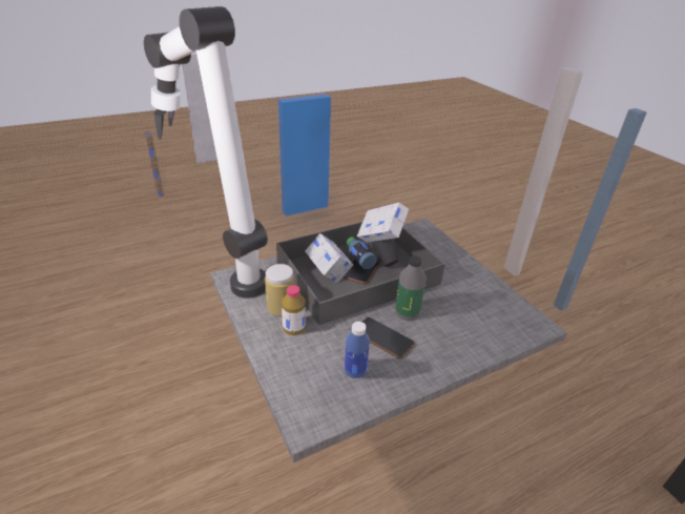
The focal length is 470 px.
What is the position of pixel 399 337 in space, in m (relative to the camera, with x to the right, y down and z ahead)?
(0.146, 0.205, 1.196)

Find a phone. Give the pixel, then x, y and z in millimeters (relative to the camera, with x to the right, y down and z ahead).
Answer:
(388,338), at (116, 207, 1191)

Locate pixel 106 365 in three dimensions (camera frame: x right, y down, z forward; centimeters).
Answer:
(-111.7, 51.3, 225.1)

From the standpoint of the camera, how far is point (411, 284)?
1.186 m

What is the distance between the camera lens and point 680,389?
226.3cm

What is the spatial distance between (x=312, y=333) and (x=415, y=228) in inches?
24.33

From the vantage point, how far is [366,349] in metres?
1.051

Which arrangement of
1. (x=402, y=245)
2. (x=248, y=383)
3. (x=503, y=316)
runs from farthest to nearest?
(x=248, y=383) → (x=402, y=245) → (x=503, y=316)

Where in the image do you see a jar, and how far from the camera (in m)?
[277, 286], 1.191 m

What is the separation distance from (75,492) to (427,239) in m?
1.586

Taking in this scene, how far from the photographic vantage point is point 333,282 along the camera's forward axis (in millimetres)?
1375

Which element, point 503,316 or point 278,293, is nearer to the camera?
point 278,293

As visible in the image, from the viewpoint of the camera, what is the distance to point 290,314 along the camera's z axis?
115.8 cm

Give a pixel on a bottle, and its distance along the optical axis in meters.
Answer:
(411, 290), 1.197 meters

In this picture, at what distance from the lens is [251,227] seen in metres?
1.215

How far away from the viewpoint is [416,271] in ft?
3.880

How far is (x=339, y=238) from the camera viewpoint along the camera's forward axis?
1.505 metres

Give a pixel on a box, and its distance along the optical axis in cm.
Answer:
(383, 223), 133.8 cm

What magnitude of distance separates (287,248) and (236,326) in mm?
310

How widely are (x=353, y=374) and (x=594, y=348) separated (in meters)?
1.894

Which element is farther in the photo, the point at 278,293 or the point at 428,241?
the point at 428,241
